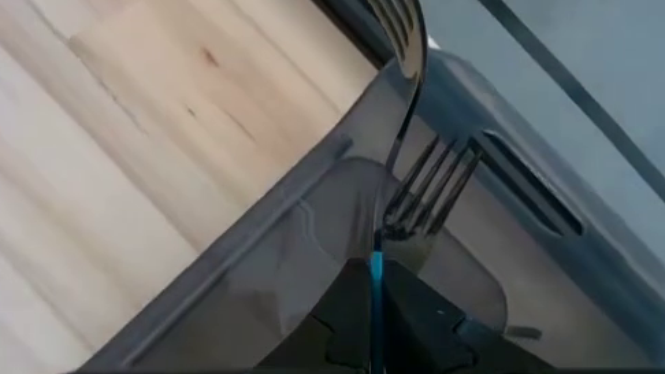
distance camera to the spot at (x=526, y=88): 52.5 in
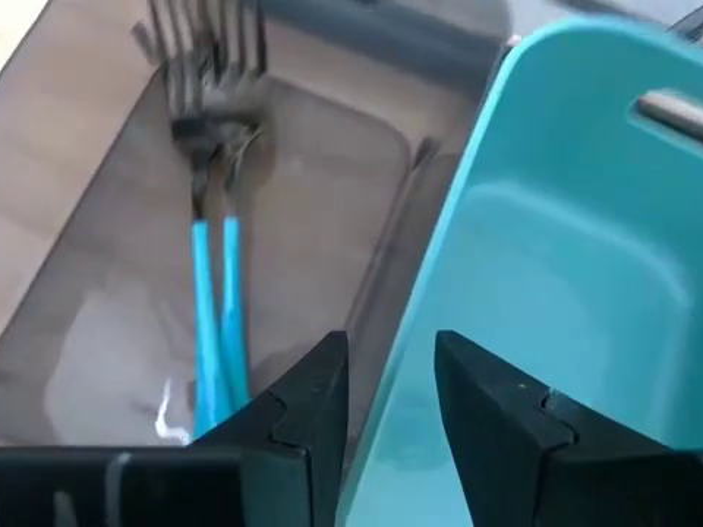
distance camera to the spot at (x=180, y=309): 7.3 in
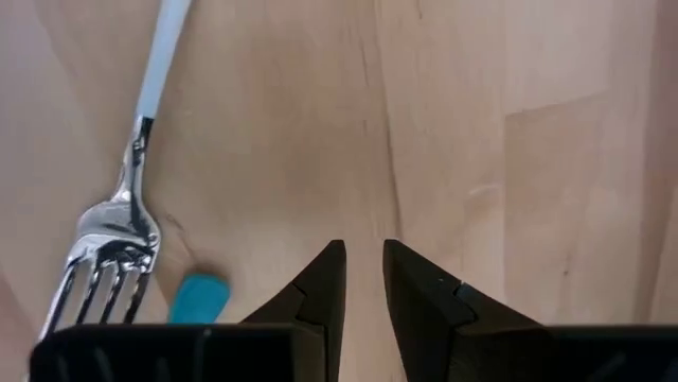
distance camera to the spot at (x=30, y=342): 4.6 in
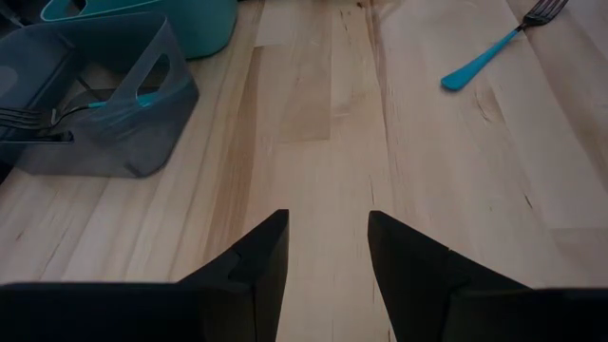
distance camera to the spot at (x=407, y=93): 10.9 in
